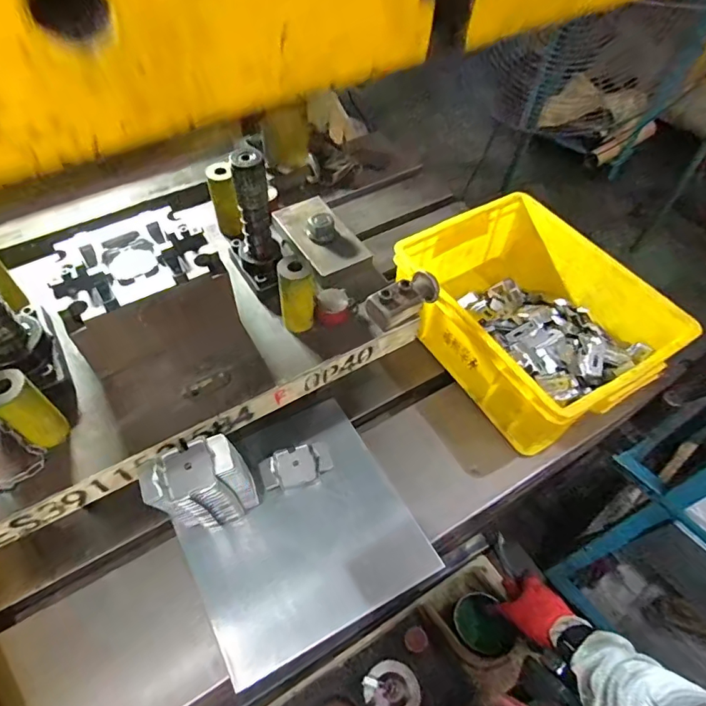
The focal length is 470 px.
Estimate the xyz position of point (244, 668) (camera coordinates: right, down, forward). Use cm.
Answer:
(-11.5, 33.3, 48.8)

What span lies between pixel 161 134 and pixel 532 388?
49.7 cm

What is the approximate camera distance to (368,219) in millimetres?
1008

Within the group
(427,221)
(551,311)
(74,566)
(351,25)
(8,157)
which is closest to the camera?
(8,157)

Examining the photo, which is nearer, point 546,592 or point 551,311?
point 546,592

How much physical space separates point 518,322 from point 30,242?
0.829m

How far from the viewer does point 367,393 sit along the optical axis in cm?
70.9

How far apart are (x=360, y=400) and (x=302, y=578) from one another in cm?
26.0

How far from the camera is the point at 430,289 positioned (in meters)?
0.626

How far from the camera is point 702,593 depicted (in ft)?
3.160

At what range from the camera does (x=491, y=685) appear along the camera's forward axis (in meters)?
0.589

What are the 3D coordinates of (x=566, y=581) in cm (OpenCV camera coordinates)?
(62.5, 67.0, 141.4)

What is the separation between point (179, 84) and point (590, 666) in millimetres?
576

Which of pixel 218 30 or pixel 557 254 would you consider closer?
pixel 218 30

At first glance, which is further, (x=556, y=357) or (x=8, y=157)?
(x=556, y=357)

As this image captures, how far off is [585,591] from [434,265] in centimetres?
113.6

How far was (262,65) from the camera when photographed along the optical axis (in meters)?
0.178

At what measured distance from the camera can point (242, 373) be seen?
0.563 metres

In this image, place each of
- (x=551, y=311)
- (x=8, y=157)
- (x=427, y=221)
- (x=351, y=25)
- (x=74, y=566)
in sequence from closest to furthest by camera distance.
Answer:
(x=8, y=157) → (x=351, y=25) → (x=74, y=566) → (x=551, y=311) → (x=427, y=221)

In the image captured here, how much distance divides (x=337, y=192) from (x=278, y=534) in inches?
28.04

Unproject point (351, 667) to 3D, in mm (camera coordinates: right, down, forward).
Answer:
(-3, 409, 609)

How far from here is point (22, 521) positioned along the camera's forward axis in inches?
18.27

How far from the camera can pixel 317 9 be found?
0.576 feet
